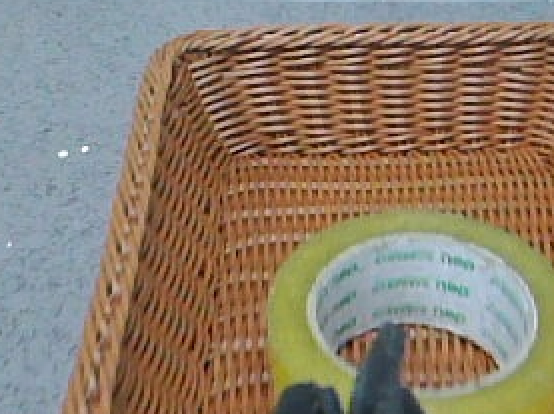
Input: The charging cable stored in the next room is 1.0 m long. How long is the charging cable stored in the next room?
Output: The charging cable is 1.0 m long.
Input: Need the farther of point (327, 405) and the tape at pixel (427, 339) from the camera.
Output: I think the tape at pixel (427, 339).
Input: What's the depth to point (497, 3)?
Output: Maybe 26.1 inches.
Input: How far does the tape at pixel (427, 339) sit from point (475, 339)?
Output: Somewhere around 0.8 inches.
Input: Which is closer to where the photo was taken from, point (371, 235) or point (21, 171)?
Output: It's point (371, 235).
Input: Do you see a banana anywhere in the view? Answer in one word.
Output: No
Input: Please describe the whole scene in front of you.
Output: A brown woven basket sits on a grey speckled surface. A large roll of yellowish tape with a white inner core printed in green is in view over the basket, and dark gripper fingers reach in from the bottom edge.
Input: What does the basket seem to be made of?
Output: It seems to be made of woven wicker or a similar rattan-like material.
